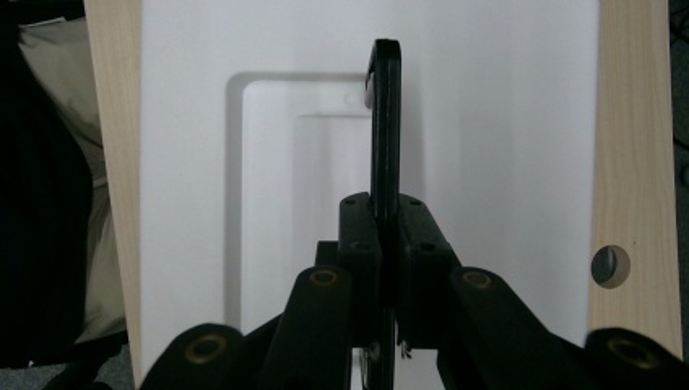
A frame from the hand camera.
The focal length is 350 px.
<question>How far is the surface at column 655, row 171 from where the picture was taken?</question>
<answer>39.7 cm.</answer>
<question>please estimate depth for the surface at column 41, row 163</question>
<answer>36.7 cm.</answer>
<question>Now find how far the surface at column 291, row 358 is from the surface at column 684, row 127.</question>
<answer>156.8 cm.</answer>
<question>Is the surface at column 291, row 358 further away from the camera than the surface at column 684, row 127?</question>
<answer>Nope.</answer>
